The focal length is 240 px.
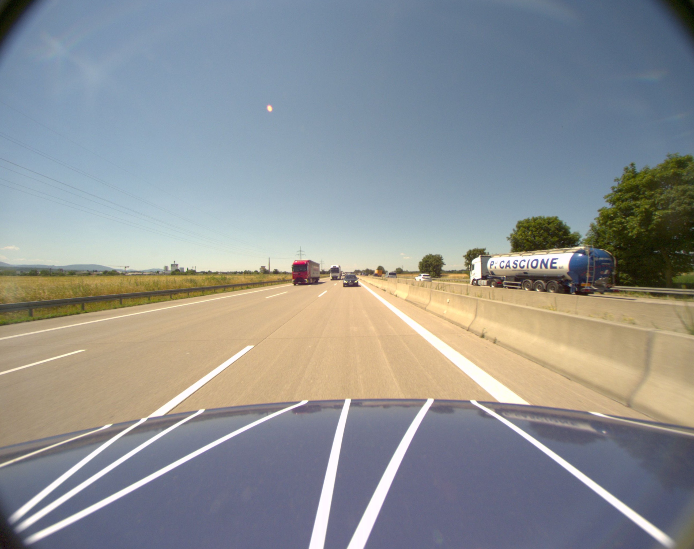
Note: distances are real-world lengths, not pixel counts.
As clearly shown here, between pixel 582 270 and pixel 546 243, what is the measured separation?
1781 cm

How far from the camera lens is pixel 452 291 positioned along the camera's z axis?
12955 mm

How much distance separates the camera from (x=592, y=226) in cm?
2541

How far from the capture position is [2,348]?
634cm

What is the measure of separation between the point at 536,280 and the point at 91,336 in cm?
2775

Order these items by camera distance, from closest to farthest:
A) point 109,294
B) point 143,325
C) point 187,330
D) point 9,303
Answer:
point 187,330
point 143,325
point 9,303
point 109,294

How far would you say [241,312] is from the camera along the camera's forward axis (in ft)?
37.0

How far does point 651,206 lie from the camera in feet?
64.3

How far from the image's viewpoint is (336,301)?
47.1 ft

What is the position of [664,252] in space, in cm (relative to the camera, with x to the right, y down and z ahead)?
(2680, -211, 2065)

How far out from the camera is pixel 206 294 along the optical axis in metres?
22.1

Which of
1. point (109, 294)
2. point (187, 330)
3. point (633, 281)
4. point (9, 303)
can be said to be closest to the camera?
point (187, 330)

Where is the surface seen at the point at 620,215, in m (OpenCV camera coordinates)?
(23.60, -5.30, 21.14)

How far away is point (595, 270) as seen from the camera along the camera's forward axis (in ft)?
51.4

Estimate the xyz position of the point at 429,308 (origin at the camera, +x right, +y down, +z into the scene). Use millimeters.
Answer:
(3161, 1227, 9494)

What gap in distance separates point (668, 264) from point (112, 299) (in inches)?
1621

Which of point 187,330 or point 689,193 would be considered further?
point 689,193

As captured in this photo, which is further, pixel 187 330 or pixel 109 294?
pixel 109 294

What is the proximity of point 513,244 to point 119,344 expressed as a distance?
41641 millimetres

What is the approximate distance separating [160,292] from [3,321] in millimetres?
6845

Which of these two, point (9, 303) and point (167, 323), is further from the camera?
point (9, 303)

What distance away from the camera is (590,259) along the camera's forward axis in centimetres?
1605

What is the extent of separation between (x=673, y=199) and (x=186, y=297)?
37.8 m
